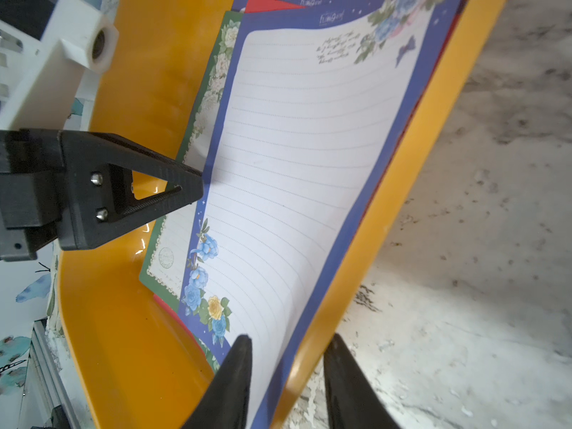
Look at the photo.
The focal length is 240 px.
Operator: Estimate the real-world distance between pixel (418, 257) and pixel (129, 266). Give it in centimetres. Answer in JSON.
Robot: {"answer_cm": 27.9}
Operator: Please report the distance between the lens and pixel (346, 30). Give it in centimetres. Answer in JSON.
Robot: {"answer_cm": 13.5}
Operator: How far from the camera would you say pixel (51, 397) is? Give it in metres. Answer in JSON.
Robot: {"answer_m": 0.420}
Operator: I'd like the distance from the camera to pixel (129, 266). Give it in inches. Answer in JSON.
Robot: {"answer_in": 10.3}
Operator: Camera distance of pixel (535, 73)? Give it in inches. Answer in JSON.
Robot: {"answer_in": 4.4}
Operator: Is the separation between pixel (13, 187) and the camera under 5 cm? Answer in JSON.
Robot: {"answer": false}
